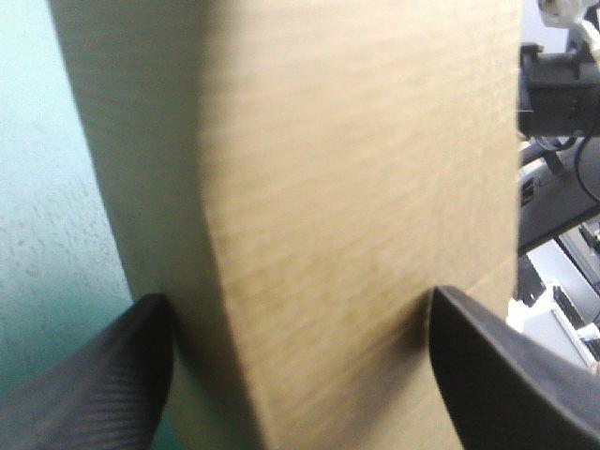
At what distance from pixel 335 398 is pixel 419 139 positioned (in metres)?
0.06

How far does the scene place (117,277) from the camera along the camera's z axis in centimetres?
40.6

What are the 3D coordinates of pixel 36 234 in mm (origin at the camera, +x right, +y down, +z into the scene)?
(-207, 26, 372)

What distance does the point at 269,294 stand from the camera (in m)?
0.09

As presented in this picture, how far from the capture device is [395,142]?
0.337 ft

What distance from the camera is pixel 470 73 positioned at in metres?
0.12

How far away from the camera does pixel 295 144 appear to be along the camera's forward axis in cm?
8.4

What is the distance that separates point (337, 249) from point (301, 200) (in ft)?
0.05

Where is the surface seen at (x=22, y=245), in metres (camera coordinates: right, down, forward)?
(-0.211, 0.033, 0.360)

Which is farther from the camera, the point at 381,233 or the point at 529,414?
the point at 381,233

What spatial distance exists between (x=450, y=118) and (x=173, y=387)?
11.2cm

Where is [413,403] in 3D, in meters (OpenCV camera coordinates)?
(0.033, 0.056, 0.130)

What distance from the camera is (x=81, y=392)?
0.246 ft

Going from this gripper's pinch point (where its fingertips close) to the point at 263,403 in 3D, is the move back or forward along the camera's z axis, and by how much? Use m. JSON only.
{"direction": "back", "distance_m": 0.027}

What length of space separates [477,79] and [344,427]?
93mm

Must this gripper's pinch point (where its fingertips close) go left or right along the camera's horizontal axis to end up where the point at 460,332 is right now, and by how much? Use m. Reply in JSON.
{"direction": "right", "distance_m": 0.033}

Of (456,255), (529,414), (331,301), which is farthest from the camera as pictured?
(456,255)

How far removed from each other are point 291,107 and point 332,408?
0.07m

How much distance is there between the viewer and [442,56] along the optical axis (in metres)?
0.11

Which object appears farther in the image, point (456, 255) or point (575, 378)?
point (456, 255)

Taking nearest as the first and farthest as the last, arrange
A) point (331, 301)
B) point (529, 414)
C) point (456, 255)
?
point (529, 414) → point (331, 301) → point (456, 255)

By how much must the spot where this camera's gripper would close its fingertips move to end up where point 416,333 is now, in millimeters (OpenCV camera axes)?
(30, 3, 3)

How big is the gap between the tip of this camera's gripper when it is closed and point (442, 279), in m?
0.04

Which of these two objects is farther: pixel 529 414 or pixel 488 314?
pixel 488 314

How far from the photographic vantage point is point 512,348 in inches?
3.36

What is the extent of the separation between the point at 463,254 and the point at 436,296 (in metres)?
0.03

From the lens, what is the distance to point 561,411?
0.07 metres
